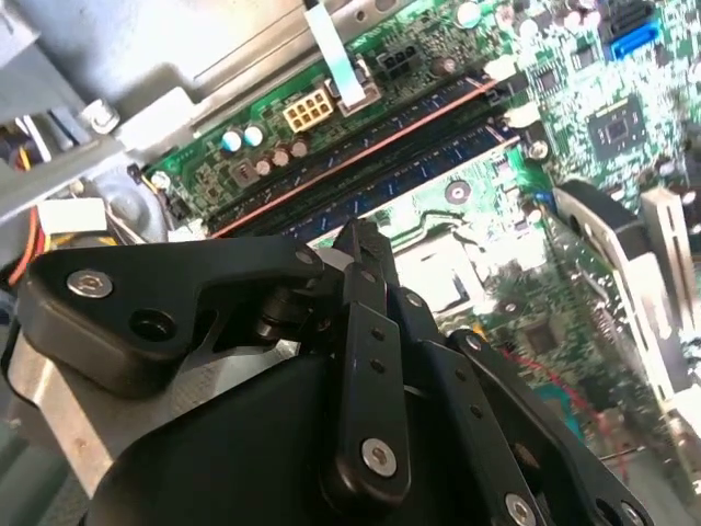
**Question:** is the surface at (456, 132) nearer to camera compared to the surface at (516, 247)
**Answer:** Yes.

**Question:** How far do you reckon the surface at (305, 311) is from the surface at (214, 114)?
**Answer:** About 5.0 in.

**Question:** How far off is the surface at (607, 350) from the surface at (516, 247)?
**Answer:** About 2.6 in.

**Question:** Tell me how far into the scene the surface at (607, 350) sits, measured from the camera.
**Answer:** About 8.2 in.

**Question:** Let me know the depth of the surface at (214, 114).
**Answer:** About 7.7 in.

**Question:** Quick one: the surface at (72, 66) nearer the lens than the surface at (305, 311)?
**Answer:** No.

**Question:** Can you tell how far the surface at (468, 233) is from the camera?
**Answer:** About 8.4 in.

